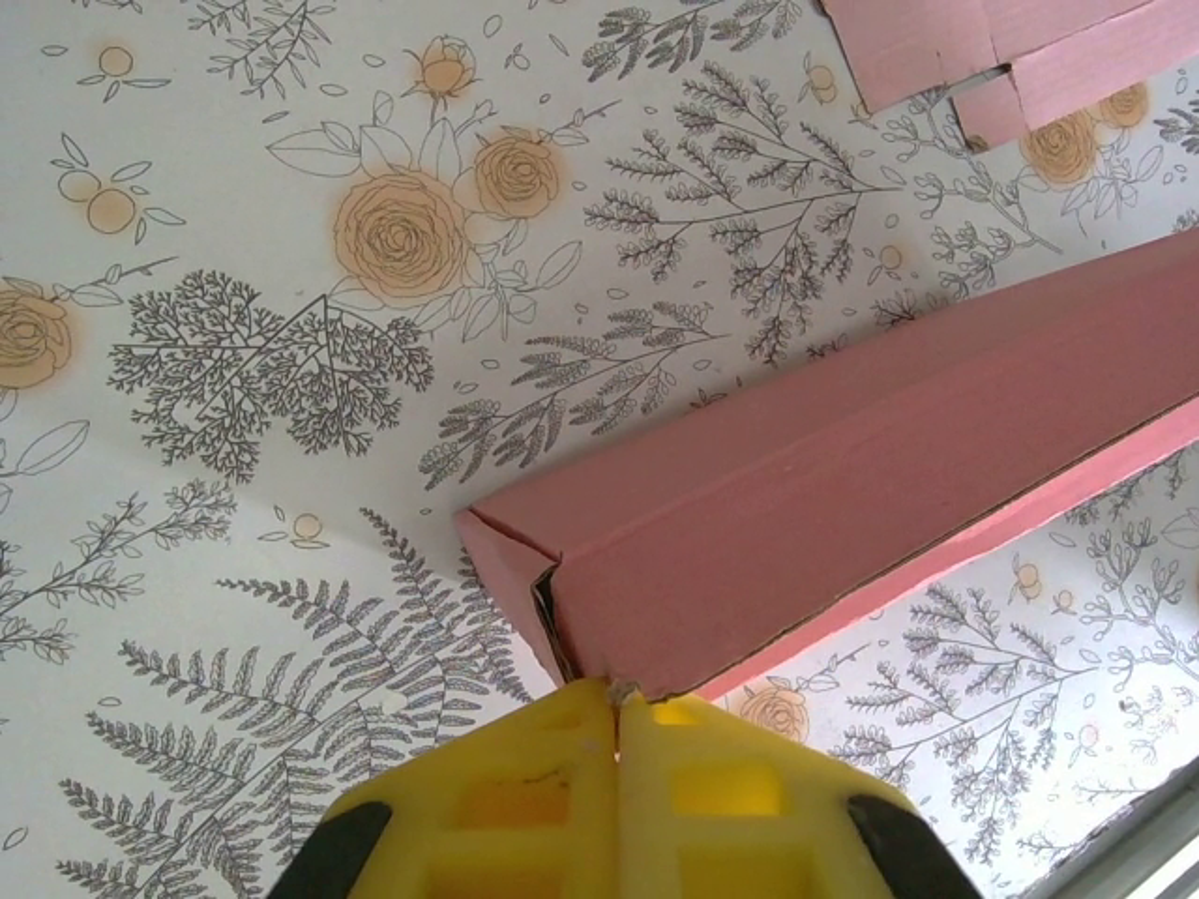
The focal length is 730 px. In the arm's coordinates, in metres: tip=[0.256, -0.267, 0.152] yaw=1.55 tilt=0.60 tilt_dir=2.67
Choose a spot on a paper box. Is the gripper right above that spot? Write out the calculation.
Paper box: pixel (671, 562)
Going straight down, the gripper lands at: (488, 599)
Offset right in the picture ≈ 0.009 m
Offset up in the picture ≈ 0.019 m
Picture right, in the arm's axes = (cos(yaw), sin(yaw)) = (cos(1.55), sin(1.55)) = (0.021, 1.000)
Picture up, in the arm's axes = (-sin(yaw), cos(yaw)) = (-1.000, 0.021)
Move = offset right · picture right + offset up · picture up = 0.009 · (0.021, 1.000) + 0.019 · (-1.000, 0.021) = (-0.019, 0.009) m
New position = tip + move = (0.256, -0.267) + (-0.019, 0.009) = (0.237, -0.258) m
Distance to move = √((-0.019)² + 0.009²) = 0.021 m
Lined up (within 0.02 m)? 0.021 ≥ 0.02, so no
